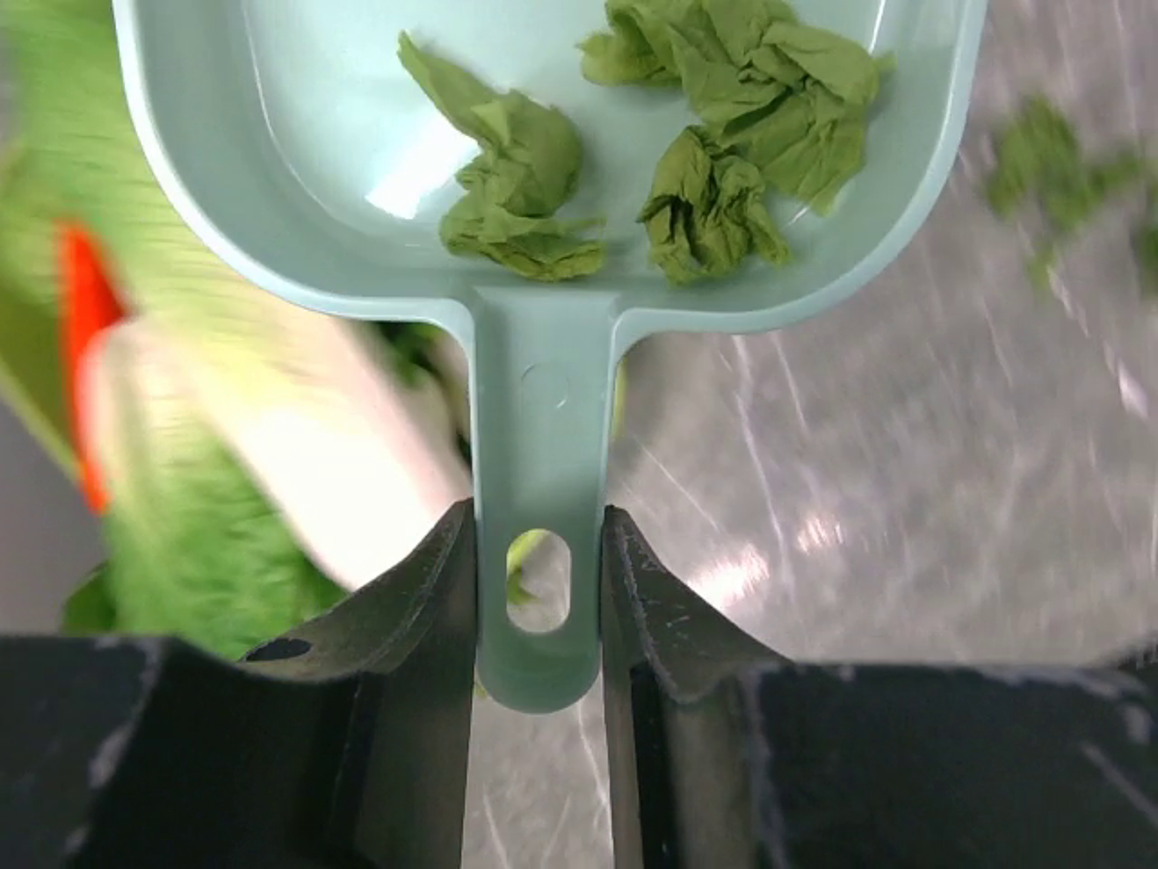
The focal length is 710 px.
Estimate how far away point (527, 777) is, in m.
0.453
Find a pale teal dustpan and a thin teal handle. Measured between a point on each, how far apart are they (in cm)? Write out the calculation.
Pale teal dustpan: at (295, 145), depth ~ 14.4 cm
Thin teal handle: at (540, 375), depth ~ 13.0 cm
Gap across the image ~ 7.0 cm
Depth gap = 14.4 - 13.0 = 1.4 cm
Straight-line distance = sqrt(gap across the image**2 + depth gap**2) = sqrt(7.0**2 + 1.4**2) = 7.1 cm
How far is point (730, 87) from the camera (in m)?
0.127
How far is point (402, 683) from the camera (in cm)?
7.2
